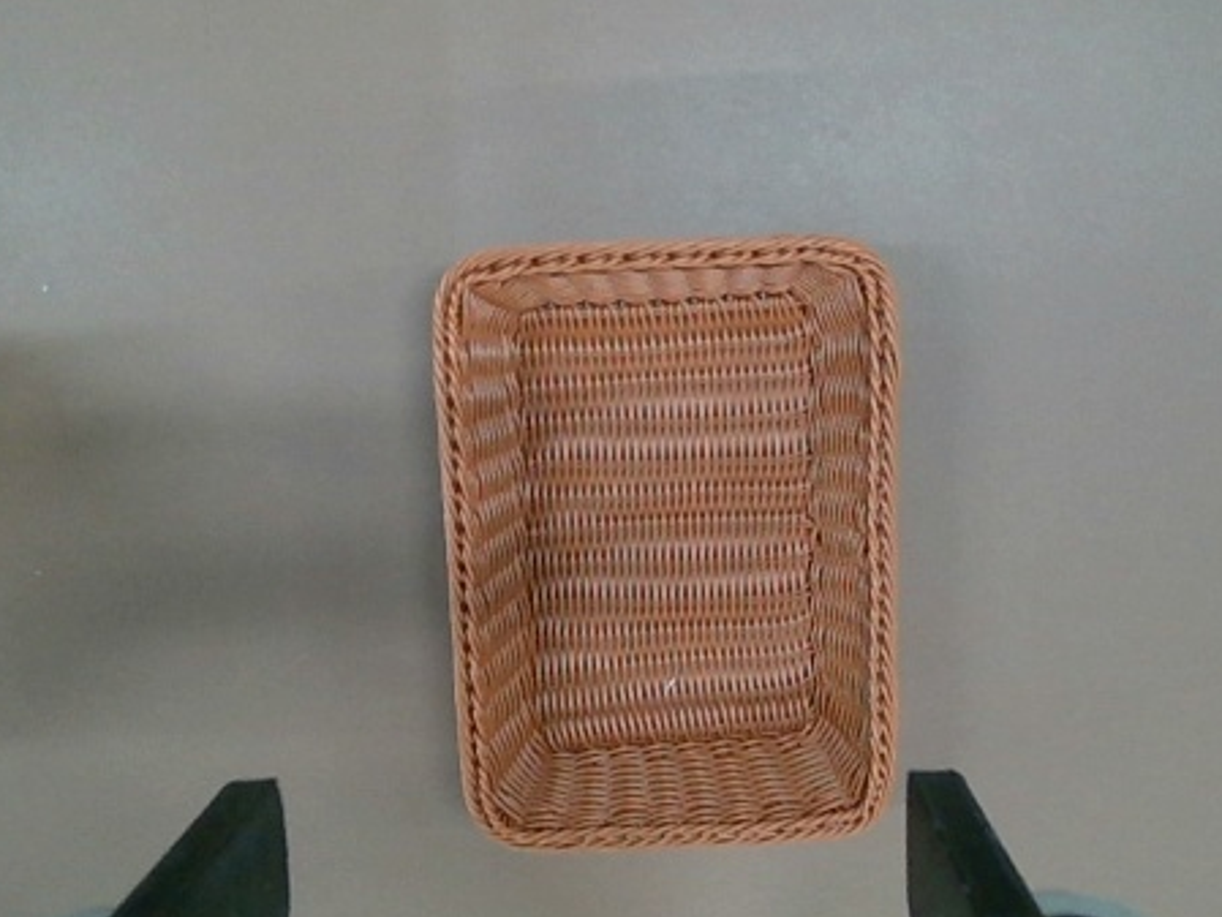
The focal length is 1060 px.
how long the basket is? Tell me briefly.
Judging from the image, the basket is about 343 mm long.

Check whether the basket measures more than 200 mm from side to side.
Yes.

